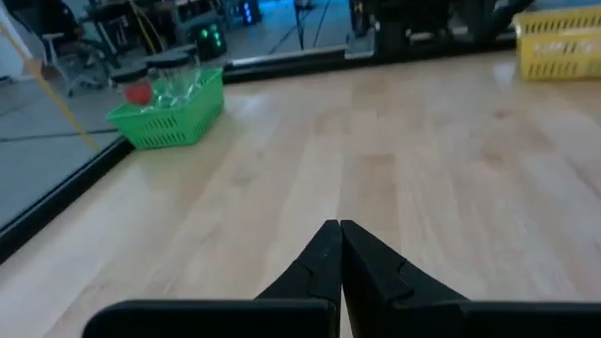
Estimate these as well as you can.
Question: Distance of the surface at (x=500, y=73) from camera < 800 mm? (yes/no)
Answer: yes

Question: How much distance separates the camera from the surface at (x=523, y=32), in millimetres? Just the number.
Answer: 419

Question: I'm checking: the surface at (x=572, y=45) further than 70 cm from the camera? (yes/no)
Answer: no

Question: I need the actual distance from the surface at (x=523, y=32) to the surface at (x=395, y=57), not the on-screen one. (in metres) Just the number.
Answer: 0.177

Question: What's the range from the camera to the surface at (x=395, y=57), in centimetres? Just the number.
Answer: 53.0

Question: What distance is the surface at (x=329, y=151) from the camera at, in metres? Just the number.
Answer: 0.345

